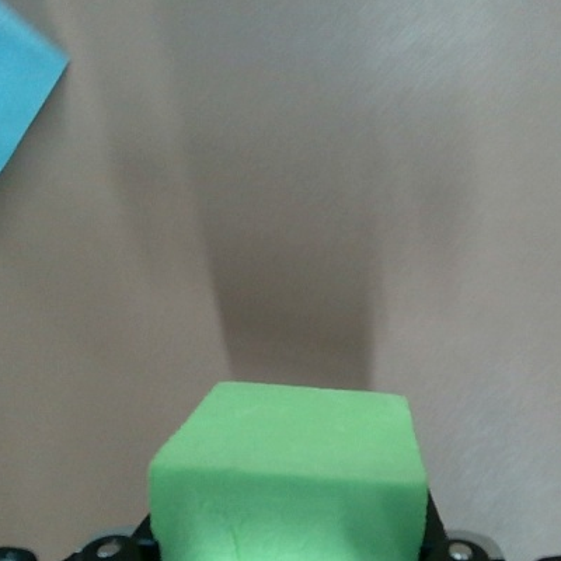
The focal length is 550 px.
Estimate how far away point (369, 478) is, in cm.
11.6
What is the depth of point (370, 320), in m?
0.231
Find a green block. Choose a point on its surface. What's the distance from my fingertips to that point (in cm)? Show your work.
Where the fingertips would meet: pixel (301, 517), depth ≈ 16.4 cm
Green block: pixel (289, 491), depth ≈ 11.5 cm
Forward = object depth - fingertip depth = 11.5 - 16.4 = -4.9 cm
Right of the fingertips ≈ 0.1 cm
Down from the fingertips ≈ -2.4 cm
Total distance = √(forward² + right² + down²) = √((-4.9)² + 0.1² + (-2.4)²) = 5.5 cm
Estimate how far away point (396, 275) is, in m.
0.226
